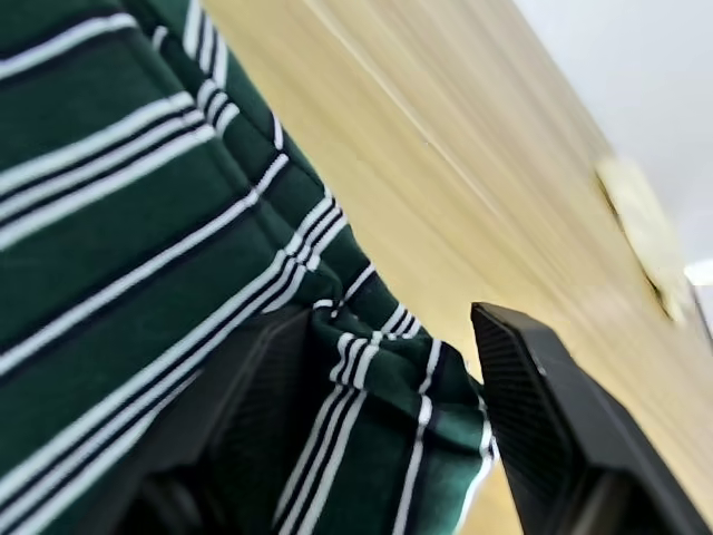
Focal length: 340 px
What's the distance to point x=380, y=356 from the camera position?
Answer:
3.7 inches
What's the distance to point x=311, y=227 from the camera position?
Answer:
4.3 inches
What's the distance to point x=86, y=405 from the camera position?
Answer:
2.8 inches
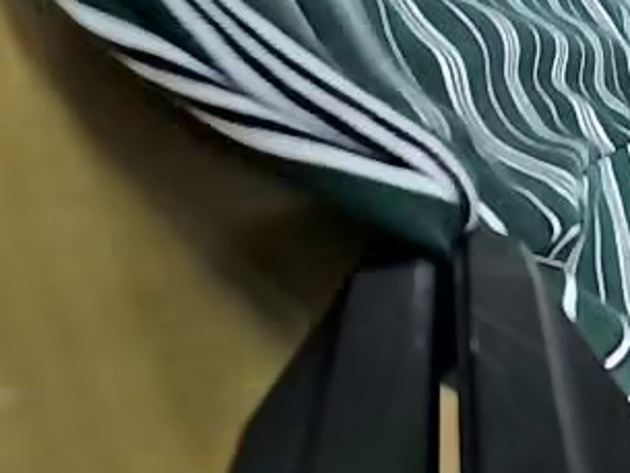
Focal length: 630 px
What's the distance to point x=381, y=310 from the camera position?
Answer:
2.8 inches
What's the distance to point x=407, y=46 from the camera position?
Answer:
6.2 inches
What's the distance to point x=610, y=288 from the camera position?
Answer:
7.0 inches
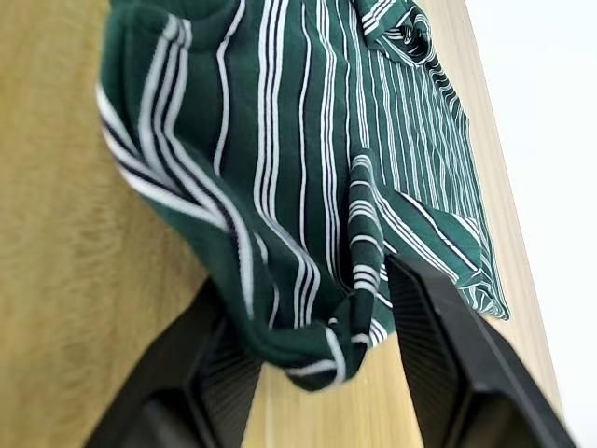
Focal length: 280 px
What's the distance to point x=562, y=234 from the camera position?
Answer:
22.7 inches
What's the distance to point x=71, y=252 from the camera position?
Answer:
3.0 inches
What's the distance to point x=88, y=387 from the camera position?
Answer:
2.9 inches
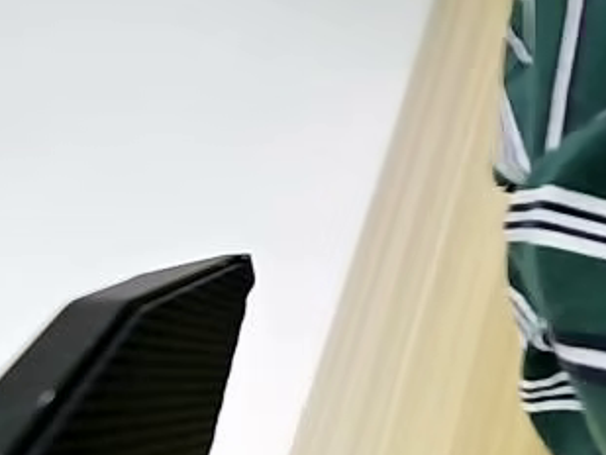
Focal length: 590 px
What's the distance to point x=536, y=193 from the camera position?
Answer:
3.4 inches
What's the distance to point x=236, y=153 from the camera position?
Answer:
26.9 inches
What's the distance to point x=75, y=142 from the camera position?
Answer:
26.0 inches
